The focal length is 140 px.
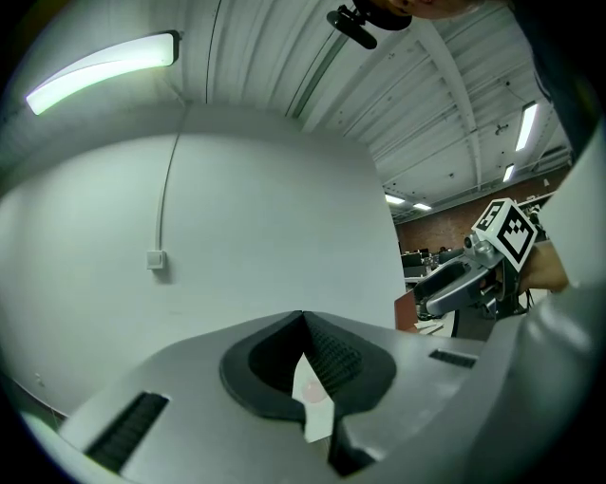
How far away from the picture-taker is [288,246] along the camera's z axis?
0.854 meters

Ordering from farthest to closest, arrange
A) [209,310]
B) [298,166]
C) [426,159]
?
[426,159] → [298,166] → [209,310]

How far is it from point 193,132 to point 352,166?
1410 millimetres

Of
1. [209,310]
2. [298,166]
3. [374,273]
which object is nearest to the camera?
[209,310]

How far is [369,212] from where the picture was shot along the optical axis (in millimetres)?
1279

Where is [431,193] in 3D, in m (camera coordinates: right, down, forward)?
(3.959, -1.511, 3.424)

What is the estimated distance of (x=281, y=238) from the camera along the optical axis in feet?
2.773

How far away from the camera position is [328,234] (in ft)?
3.291

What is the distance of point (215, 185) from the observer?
28.61 inches

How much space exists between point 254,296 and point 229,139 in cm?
103.4

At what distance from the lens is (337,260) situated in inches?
39.28

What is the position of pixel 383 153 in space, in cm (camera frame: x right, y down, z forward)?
(120.2, -133.5, 179.0)

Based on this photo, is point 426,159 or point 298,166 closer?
point 298,166

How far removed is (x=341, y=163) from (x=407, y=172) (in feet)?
7.032

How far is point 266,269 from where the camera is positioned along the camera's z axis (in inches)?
30.34

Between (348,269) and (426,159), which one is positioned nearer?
(348,269)

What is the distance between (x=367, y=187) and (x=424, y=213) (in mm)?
5207

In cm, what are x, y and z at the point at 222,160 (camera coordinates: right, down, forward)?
(-50.6, -51.3, 76.8)

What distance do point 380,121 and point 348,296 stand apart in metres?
1.882

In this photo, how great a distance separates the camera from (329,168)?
1.158 m

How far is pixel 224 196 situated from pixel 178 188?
0.914 feet

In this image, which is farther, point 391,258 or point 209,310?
point 391,258

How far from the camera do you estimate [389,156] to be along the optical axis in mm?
1852
